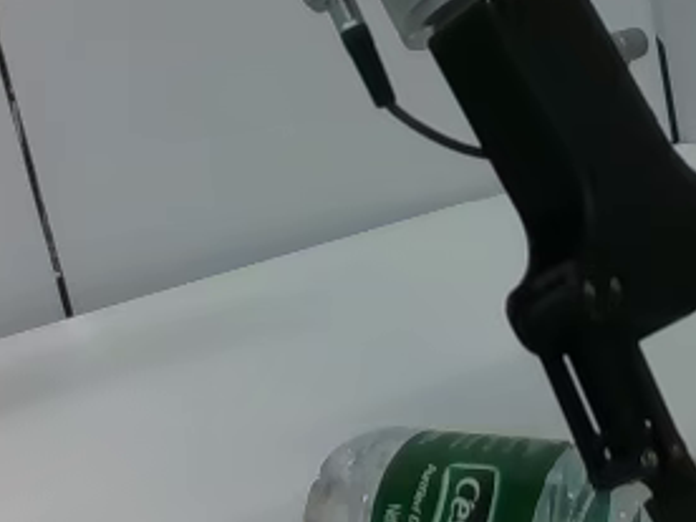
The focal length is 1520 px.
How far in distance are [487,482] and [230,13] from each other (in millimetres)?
529

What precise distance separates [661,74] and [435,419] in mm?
435

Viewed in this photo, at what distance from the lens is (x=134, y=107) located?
0.90 m

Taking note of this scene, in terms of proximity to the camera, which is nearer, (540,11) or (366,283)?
(540,11)

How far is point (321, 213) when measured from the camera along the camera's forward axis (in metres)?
0.95

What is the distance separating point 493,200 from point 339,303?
0.18 m

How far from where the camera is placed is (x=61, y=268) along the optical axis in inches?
35.78

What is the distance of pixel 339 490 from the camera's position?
1.509ft

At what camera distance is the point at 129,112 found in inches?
35.32

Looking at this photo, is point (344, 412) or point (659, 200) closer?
point (659, 200)

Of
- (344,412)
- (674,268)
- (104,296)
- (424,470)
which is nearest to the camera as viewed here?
(674,268)

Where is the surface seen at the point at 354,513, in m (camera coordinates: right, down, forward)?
(0.002, 0.073, 0.451)

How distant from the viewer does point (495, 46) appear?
1.173 ft

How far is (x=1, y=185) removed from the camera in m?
0.89

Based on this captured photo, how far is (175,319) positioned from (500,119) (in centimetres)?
52.2

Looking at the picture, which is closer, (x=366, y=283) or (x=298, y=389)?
(x=298, y=389)

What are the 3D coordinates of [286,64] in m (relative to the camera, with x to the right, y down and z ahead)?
(-0.037, -0.118, 0.918)

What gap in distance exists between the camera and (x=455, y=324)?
75.3 centimetres

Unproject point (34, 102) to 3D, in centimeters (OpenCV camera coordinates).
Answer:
(-17.5, -9.0, 88.1)

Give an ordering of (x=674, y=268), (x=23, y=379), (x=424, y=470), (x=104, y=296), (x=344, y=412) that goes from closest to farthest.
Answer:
(x=674, y=268) → (x=424, y=470) → (x=344, y=412) → (x=23, y=379) → (x=104, y=296)

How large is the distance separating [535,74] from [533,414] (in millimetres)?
286

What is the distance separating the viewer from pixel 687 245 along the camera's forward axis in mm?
360

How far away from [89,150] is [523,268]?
263 millimetres
